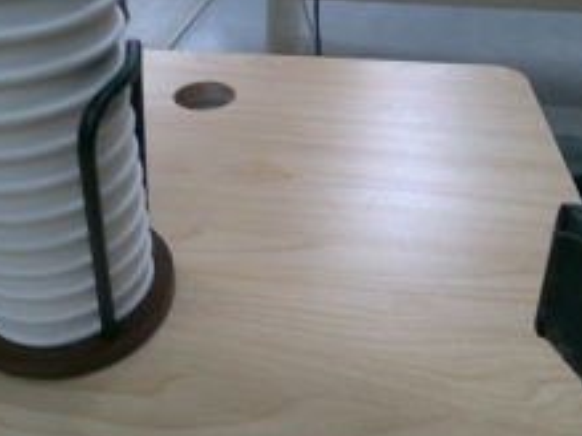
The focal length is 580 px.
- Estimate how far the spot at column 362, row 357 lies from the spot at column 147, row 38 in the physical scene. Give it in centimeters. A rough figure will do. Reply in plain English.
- From the spot at column 147, row 38 to the spot at column 362, row 357 it is 215 cm.
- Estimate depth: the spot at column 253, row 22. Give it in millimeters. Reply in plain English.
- The range from the camera to the spot at column 253, row 22 is 2328 mm.
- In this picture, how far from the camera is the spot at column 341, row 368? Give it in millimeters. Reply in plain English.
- Measured from the camera, the spot at column 341, row 368 is 262 mm away.
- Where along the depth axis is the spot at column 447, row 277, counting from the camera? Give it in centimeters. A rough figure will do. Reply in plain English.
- The estimated depth of the spot at column 447, row 277 from the camera is 31 cm.
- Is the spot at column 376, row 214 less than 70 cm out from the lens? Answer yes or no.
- yes
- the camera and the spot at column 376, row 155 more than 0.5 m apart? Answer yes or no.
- no
